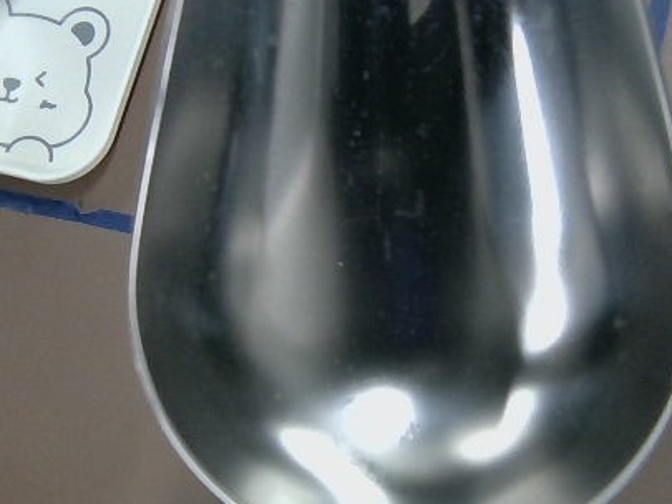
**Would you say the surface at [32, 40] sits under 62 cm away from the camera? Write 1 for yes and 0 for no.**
1

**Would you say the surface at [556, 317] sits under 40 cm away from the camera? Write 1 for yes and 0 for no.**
1

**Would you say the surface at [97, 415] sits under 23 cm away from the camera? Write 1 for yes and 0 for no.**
0

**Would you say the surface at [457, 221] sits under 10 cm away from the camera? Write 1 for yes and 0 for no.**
0

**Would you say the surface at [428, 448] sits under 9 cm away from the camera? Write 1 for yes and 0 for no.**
0

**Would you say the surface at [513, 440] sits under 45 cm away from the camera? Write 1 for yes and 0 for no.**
1

